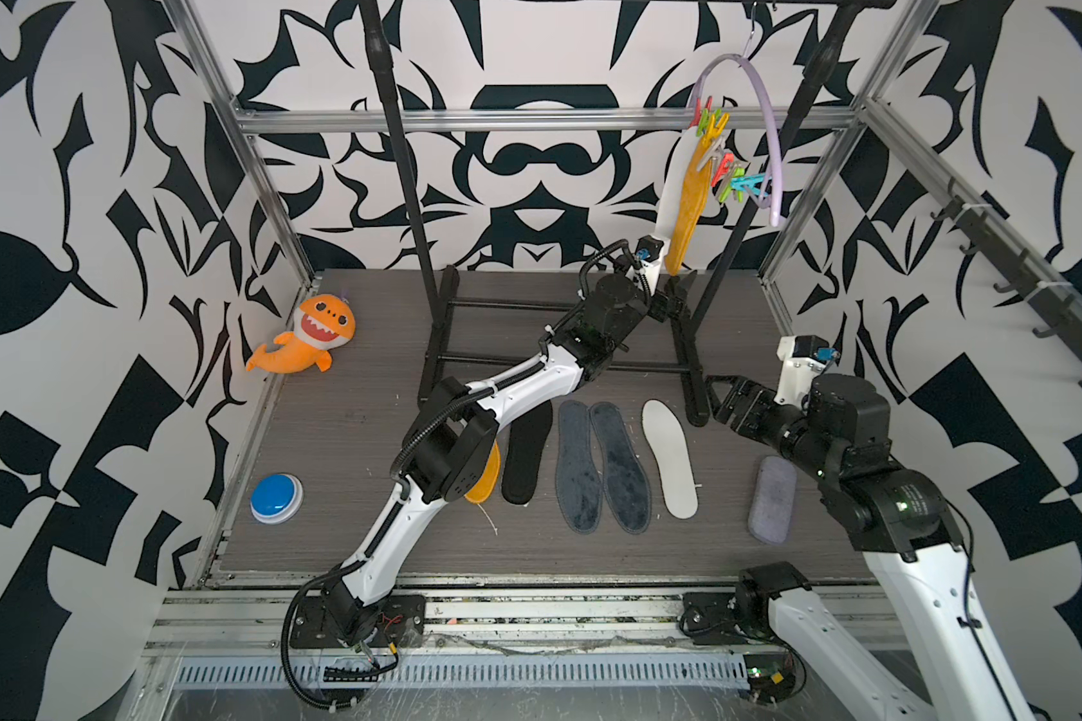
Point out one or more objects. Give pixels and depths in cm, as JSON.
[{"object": "grey fabric case", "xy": [773, 505], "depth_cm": 83.7}, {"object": "orange shark plush toy", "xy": [321, 322], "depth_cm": 102.5}, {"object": "blue round button", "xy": [278, 496], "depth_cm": 86.3}, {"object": "orange-edged insole", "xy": [664, 430], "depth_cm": 96.0}]
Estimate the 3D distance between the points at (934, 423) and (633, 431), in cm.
47.8
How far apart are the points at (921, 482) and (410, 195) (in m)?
0.751
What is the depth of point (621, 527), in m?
0.849
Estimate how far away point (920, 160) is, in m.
0.781
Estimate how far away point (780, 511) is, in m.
0.835
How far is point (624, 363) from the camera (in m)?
1.137
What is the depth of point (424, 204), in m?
1.122
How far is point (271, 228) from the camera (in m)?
1.118
